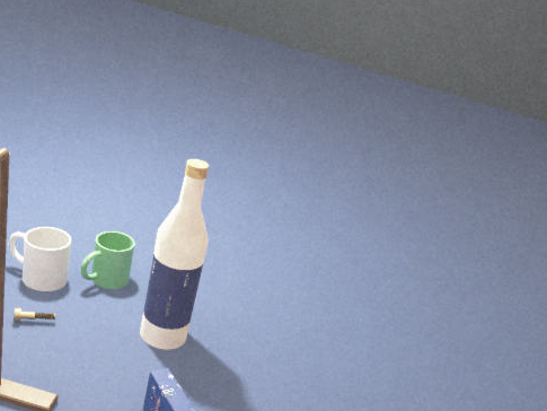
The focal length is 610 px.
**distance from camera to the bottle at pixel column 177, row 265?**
Around 0.866 m.

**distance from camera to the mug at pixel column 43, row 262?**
Around 0.957 m.

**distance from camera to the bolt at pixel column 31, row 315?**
Around 0.895 m.

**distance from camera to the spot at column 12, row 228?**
Around 1.130 m.

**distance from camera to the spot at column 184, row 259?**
Around 0.862 m.

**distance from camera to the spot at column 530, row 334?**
Around 1.266 m.

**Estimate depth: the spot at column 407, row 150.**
Around 2.246 m.

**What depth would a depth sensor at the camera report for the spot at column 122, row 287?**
Around 1.049 m.

